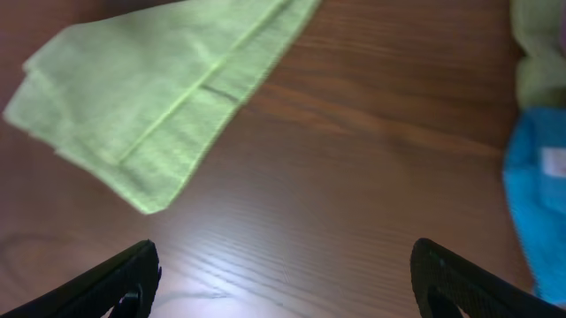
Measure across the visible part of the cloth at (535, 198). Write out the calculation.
True size ≈ 13.1 cm
Opposite edges: (535, 108), (535, 277)
Size in pixels = 277 - 108 = 169 px
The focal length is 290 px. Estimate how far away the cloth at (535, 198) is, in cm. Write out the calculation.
Distance = focal length * true size / size in pixels = 290 * 13.1 / 169 = 22.5 cm
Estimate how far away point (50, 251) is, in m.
0.327
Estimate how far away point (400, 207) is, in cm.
25.5
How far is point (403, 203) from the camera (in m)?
0.254
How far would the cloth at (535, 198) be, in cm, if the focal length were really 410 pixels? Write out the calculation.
Distance = focal length * true size / size in pixels = 410 * 13.1 / 169 = 31.8 cm
